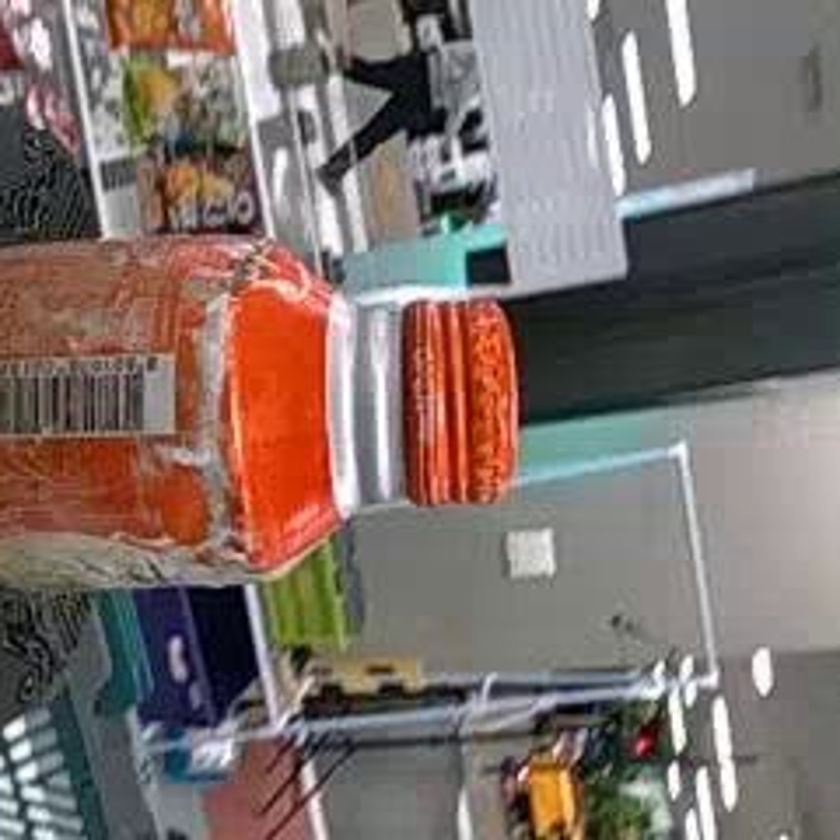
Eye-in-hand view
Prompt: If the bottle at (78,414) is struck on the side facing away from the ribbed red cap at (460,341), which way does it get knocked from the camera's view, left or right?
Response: Right

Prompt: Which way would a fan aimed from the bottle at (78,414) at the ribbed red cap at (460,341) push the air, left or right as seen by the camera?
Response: Right

